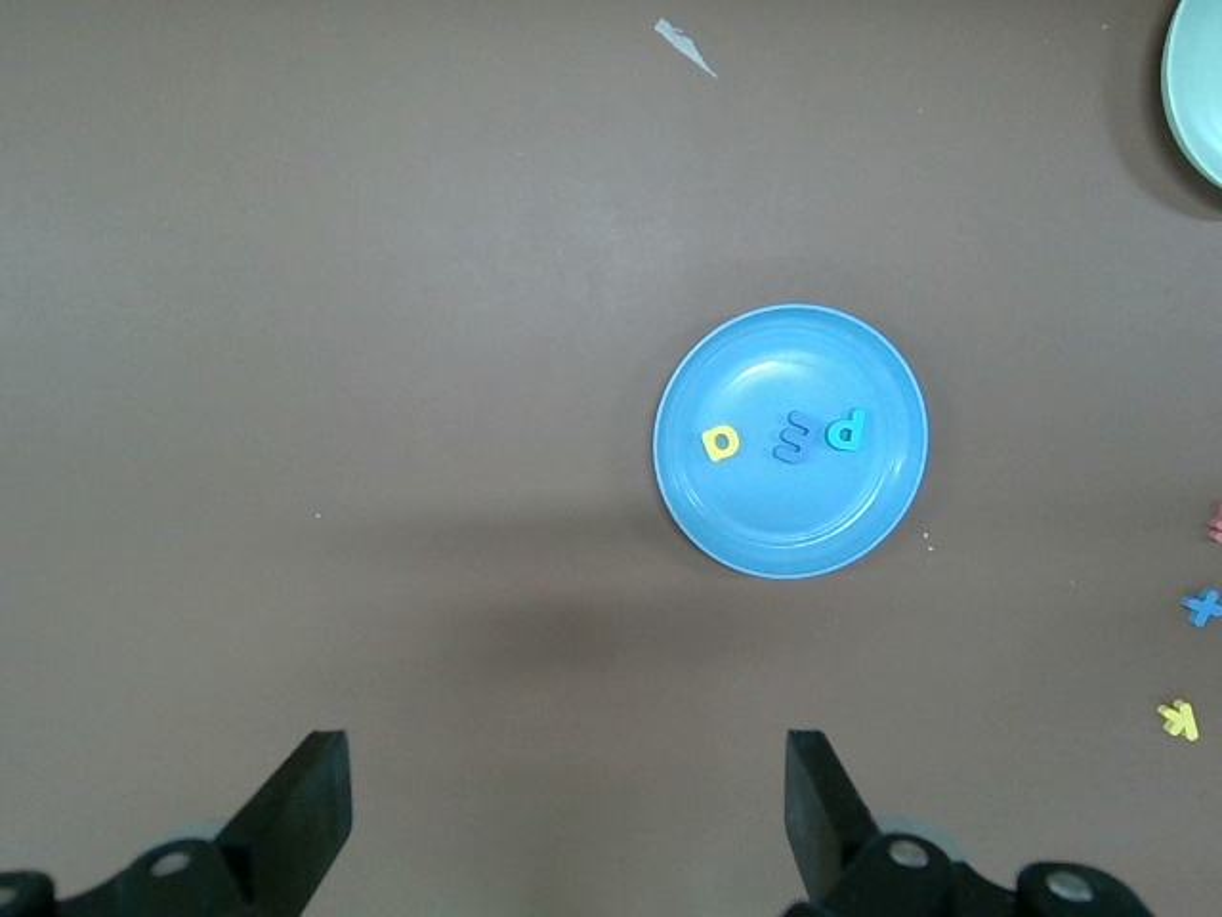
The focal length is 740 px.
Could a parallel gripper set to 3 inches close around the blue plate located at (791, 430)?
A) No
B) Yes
A) No
